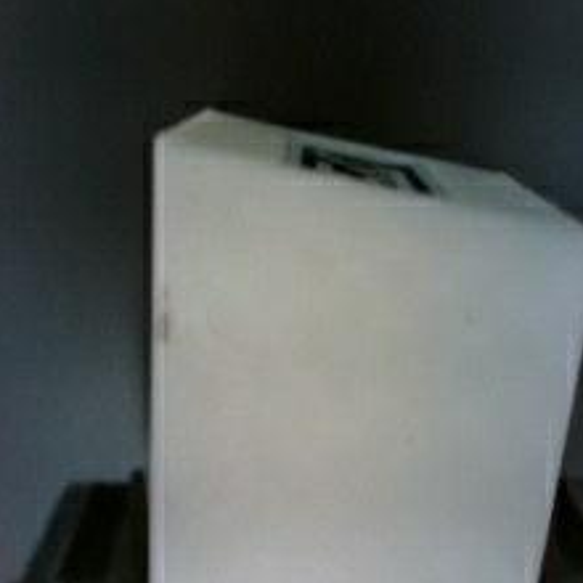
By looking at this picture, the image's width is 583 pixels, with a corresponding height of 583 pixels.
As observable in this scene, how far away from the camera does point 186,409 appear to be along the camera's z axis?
0.062m

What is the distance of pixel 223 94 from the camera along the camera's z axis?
0.085 metres

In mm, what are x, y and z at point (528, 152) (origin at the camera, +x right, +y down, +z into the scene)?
(48, -16, 84)

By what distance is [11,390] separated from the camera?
9.9 centimetres

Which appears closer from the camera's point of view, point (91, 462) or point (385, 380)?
point (385, 380)

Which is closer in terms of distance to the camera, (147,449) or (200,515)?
(200,515)

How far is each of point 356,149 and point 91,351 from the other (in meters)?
0.064

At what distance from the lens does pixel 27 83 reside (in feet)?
0.286

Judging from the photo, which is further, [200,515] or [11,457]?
[11,457]

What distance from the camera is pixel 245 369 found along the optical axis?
2.39 inches

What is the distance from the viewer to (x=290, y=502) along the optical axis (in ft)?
0.210

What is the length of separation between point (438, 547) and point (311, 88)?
0.172 ft

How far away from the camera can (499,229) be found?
0.056 m

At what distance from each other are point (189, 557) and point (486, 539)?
4.5 centimetres

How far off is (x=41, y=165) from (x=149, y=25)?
1.17 inches

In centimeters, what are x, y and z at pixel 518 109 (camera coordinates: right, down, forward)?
(4.5, -2.0, 8.3)

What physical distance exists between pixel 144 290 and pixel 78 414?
0.96 inches

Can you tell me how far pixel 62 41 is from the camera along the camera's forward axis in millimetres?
85

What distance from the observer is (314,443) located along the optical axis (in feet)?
0.204

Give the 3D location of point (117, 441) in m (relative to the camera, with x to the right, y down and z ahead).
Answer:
(-0.041, 0.020, 0.099)
